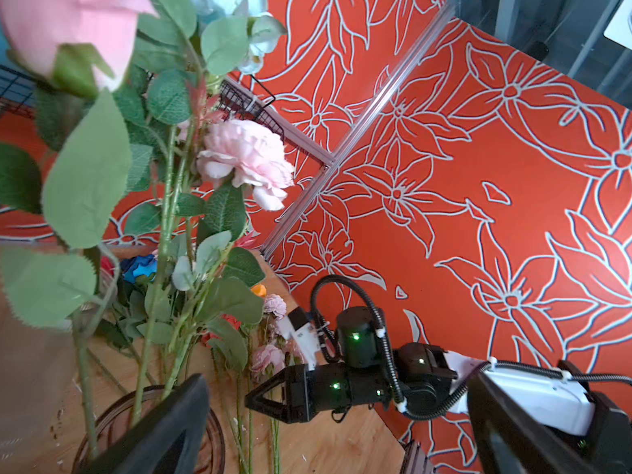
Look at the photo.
[INFO] Euclidean distance the surface at (465, 380) to the surface at (289, 421) (centimeters): 25
[INFO] how much farther the surface at (398, 136) is than the surface at (289, 421) (centimeters): 45
[INFO] the surface at (394, 317) compared to the surface at (325, 331), nearer: surface at (325, 331)
[INFO] spatial distance the surface at (398, 136) to the surface at (406, 38) (centimeters): 25
[INFO] the surface at (465, 380) depth estimate (centimeters): 37
[INFO] direct distance the surface at (325, 331)–the surface at (106, 106) (centimeters): 39
